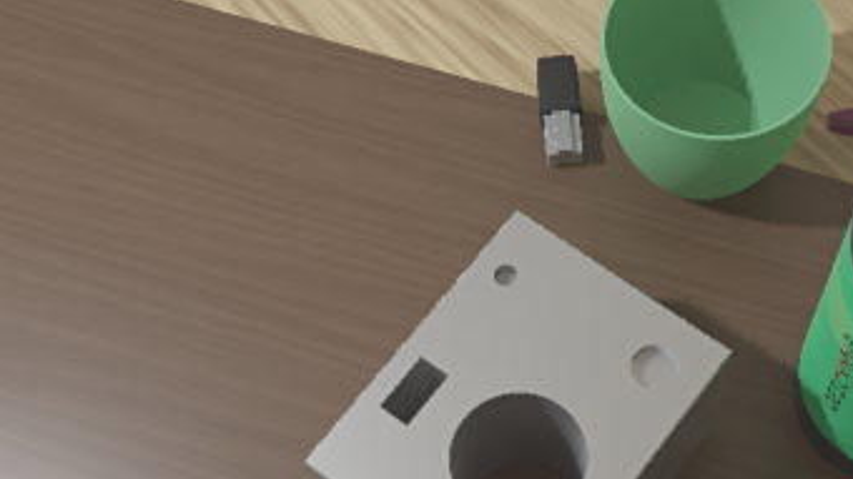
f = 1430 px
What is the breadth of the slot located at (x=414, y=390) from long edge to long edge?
approx. 0.4 inches
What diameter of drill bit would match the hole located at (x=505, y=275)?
approx. 0.3 inches
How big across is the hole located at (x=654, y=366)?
approx. 0.5 inches
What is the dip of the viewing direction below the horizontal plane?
approx. 63°
